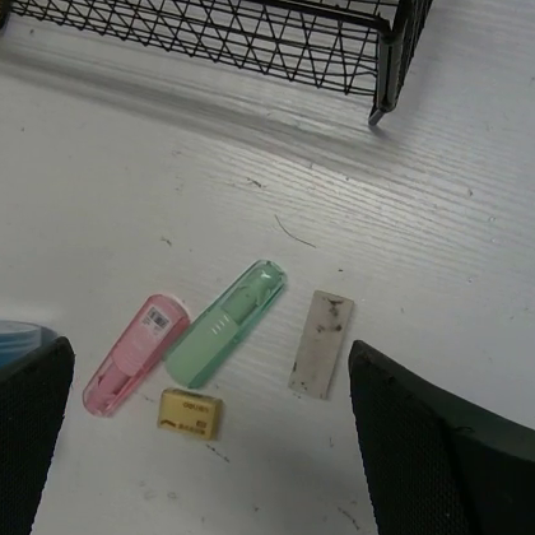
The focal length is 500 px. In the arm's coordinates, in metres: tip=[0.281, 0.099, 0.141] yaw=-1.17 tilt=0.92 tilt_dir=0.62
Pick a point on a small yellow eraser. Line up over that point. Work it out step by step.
Small yellow eraser: pixel (190, 413)
Spot straight below the gripper: (284, 326)
Error right in the image ~ -0.051 m
Error up in the image ~ -0.049 m
Image right, in the arm's axes = (cos(yaw), sin(yaw)) = (cos(-1.17), sin(-1.17)) = (0.390, -0.921)
Image up, in the arm's axes = (-sin(yaw), cos(yaw)) = (0.921, 0.390)
Move = error right * image right + error up * image up = -0.051 * (0.390, -0.921) + (-0.049) * (0.921, 0.390) = (-0.065, 0.028) m
Target = tip + move = (0.281, 0.099) + (-0.065, 0.028) = (0.216, 0.127) m
Length of the move = sqrt((-0.065)**2 + 0.028**2) = 0.071 m
Already lined up (within 0.02 m)? 0.071 >= 0.02, so no
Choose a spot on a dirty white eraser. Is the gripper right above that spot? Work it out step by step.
Dirty white eraser: pixel (321, 343)
Spot straight below the gripper: (284, 326)
Error right in the image ~ 0.020 m
Error up in the image ~ -0.009 m
Image right, in the arm's axes = (cos(yaw), sin(yaw)) = (cos(-1.17), sin(-1.17)) = (0.390, -0.921)
Image up, in the arm's axes = (-sin(yaw), cos(yaw)) = (0.921, 0.390)
Move = error right * image right + error up * image up = 0.020 * (0.390, -0.921) + (-0.009) * (0.921, 0.390) = (0.000, -0.022) m
Target = tip + move = (0.281, 0.099) + (0.000, -0.022) = (0.281, 0.077) m
Length of the move = sqrt(0.000**2 + (-0.022)**2) = 0.022 m
Lined up (within 0.02 m)? 0.022 >= 0.02, so no
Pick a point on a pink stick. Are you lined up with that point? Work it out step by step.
Pink stick: pixel (133, 354)
Spot straight below the gripper: (284, 326)
Error right in the image ~ -0.086 m
Error up in the image ~ -0.018 m
Image right, in the arm's axes = (cos(yaw), sin(yaw)) = (cos(-1.17), sin(-1.17)) = (0.390, -0.921)
Image up, in the arm's axes = (-sin(yaw), cos(yaw)) = (0.921, 0.390)
Move = error right * image right + error up * image up = -0.086 * (0.390, -0.921) + (-0.018) * (0.921, 0.390) = (-0.050, 0.072) m
Target = tip + move = (0.281, 0.099) + (-0.050, 0.072) = (0.231, 0.171) m
Length of the move = sqrt((-0.050)**2 + 0.072**2) = 0.088 m
Lined up (within 0.02 m)? 0.088 >= 0.02, so no
